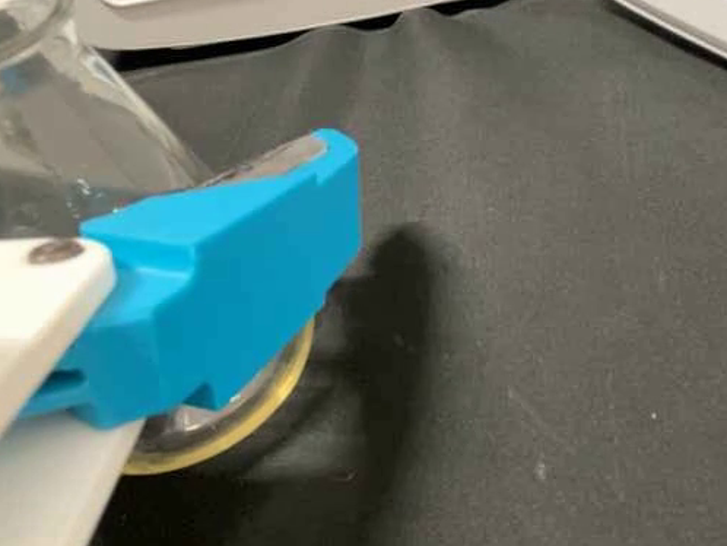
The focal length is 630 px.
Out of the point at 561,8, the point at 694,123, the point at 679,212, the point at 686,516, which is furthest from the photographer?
the point at 561,8

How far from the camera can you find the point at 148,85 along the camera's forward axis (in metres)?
0.323

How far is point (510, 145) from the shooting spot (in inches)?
9.34

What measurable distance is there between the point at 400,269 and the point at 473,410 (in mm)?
57

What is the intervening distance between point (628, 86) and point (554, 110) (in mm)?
31

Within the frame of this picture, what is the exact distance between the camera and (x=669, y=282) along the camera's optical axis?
0.600 feet

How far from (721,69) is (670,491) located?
0.573 ft

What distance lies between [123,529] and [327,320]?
7.8 centimetres

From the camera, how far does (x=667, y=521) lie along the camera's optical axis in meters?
0.141

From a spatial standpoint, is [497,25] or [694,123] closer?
[694,123]

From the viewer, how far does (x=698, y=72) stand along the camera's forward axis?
24.5 cm

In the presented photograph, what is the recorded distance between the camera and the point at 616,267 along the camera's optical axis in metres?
0.190

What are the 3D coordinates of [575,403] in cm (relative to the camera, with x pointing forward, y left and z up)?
(16.4, -5.5, -3.4)

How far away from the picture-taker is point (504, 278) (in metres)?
0.196

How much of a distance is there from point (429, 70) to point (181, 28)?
0.129 meters

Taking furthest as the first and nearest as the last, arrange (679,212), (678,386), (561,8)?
(561,8), (679,212), (678,386)

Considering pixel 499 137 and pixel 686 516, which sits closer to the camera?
pixel 686 516

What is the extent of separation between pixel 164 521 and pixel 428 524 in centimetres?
6.8

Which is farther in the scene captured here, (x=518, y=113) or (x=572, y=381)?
(x=518, y=113)

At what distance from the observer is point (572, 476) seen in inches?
5.95

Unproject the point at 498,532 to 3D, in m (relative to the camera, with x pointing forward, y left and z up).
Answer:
(0.146, -0.031, -0.060)

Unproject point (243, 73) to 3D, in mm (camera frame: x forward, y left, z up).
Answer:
(314, 58, 97)

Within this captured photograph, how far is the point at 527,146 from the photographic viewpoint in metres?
0.235
